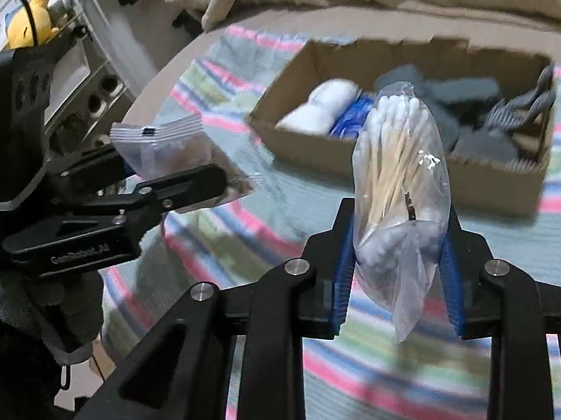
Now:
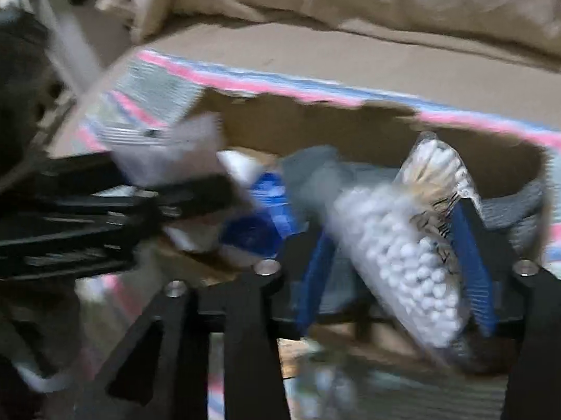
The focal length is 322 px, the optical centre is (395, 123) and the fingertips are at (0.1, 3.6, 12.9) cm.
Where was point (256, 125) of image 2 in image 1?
[350, 63]
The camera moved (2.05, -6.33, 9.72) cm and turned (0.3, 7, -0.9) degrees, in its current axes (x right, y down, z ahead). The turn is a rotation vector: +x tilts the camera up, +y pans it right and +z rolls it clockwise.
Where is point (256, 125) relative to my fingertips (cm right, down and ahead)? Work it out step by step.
In image 1: (350, 63)
Lens distortion: small
Corrected for the turn = (350, 63) rotated by (-0.3, -7, 0.9) degrees = (310, 62)
Parallax in y = 62 − 125 = -63 px
Pixels from centre = 62 − 123 = -61 px
Depth = (focal length × move down − pixels from centre × move ahead) ÷ parallax = (322 × (-6.33) − (-61) × 9.72) ÷ (-63) = (-2038.26 − (-592.92)) ÷ (-63) = -1445.34 ÷ (-63) = 22.9 cm
Right of the camera ≈ -10.7 cm
Down from the camera ≈ 0.2 cm
Offset = (right, down, depth) − fingertips = (-10.7, 0.2, 22.9) − (0.1, 3.6, 12.9) = (-10.8, -3.4, 10.0) cm
If I closed now, would that point be between the fingertips? no
